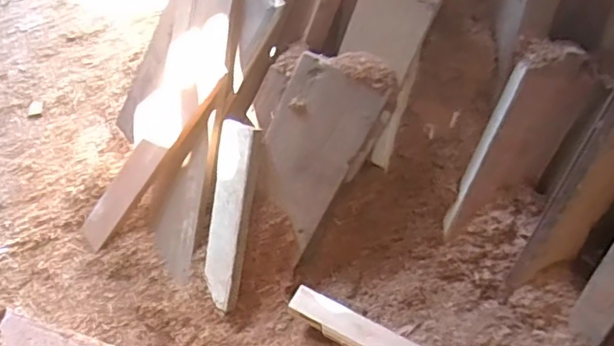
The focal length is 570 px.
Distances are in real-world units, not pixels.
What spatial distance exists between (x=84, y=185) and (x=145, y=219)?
0.239 meters

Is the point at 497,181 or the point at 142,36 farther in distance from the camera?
the point at 142,36

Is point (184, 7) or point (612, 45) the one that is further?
point (184, 7)

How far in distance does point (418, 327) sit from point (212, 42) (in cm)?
76.1

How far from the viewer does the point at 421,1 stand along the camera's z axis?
1.059 metres

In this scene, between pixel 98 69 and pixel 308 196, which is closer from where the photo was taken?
pixel 308 196

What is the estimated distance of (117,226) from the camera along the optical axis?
55.30 inches

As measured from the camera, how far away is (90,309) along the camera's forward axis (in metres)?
1.354

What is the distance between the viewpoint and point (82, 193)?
147.6 centimetres

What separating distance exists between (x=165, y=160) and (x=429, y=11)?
0.655 metres

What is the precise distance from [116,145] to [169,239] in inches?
15.99

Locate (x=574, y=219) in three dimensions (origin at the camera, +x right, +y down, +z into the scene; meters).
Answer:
(0.474, 0.087, 1.097)

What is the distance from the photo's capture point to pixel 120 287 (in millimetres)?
1369

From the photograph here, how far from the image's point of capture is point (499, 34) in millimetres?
1105

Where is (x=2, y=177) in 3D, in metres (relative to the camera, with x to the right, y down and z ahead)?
(-0.874, 0.010, 1.544)

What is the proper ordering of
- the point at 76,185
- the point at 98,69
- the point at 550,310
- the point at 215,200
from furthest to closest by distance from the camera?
the point at 98,69 > the point at 76,185 > the point at 215,200 > the point at 550,310

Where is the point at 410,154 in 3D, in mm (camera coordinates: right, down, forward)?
(212, -37, 1253)

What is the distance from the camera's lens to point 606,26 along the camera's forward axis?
1.058m

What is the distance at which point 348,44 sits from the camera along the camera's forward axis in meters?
1.148

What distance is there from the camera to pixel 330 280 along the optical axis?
133.0cm

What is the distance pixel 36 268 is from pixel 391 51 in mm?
1018

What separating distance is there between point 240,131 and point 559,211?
631 millimetres

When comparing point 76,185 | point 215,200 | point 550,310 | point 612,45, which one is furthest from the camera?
point 76,185
